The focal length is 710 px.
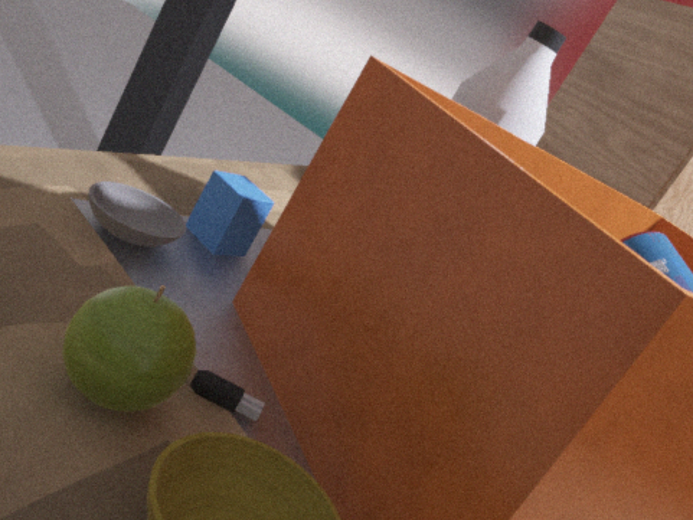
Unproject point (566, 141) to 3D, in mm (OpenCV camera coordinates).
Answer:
(304, -163, 966)

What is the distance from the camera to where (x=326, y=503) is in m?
0.360

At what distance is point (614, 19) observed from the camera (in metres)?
0.974

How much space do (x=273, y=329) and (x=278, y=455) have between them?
0.489ft

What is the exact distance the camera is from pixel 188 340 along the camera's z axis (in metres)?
0.384

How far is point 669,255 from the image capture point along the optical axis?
54.1 centimetres

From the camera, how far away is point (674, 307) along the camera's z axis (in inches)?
10.91

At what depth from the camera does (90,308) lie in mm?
372

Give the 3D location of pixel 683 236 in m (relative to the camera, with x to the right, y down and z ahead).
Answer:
(0.336, -0.023, 0.697)

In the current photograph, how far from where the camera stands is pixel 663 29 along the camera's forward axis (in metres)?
0.876

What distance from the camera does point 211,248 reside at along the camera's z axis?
628mm

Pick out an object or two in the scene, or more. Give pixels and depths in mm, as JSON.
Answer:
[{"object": "plug", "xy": [225, 393], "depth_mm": 437}, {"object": "block", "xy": [229, 213], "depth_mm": 616}]
